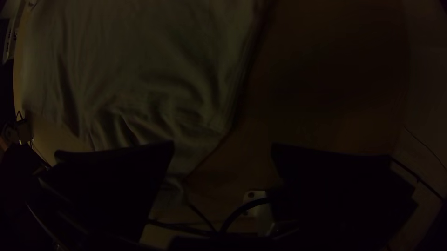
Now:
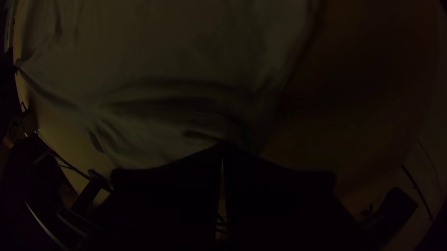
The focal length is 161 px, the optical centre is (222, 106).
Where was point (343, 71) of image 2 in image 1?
[298, 59]
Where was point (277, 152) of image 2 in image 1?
[250, 139]
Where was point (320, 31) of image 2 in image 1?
[270, 29]
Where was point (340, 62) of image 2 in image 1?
[293, 51]
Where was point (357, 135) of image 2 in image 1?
[330, 119]
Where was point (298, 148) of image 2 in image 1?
[269, 134]
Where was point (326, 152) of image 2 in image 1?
[300, 138]
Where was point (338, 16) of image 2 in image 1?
[285, 15]
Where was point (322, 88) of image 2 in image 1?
[280, 74]
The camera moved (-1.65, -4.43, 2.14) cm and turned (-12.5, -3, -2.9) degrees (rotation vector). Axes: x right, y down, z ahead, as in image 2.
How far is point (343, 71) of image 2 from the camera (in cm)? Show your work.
In image 1: (298, 59)
Lens distortion: too large to triangulate
Estimated depth ~ 10.6 cm
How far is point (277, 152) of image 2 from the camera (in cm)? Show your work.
In image 1: (250, 139)
Lens distortion: small
Corrected for the turn = (250, 139) rotated by (12.5, 3, 2.9) degrees = (257, 105)
Disparity in y = 105 - 152 = -47 px
Pixels from centre = 105 - 106 = -1 px
Depth = (focal length * move down - pixels from centre * move ahead) / disparity = (161 * (-4.43) - (-1) * 2.14) / (-47) = (-713.23 - (-2.14)) / (-47) = -711.09 / (-47) = 15.1 cm
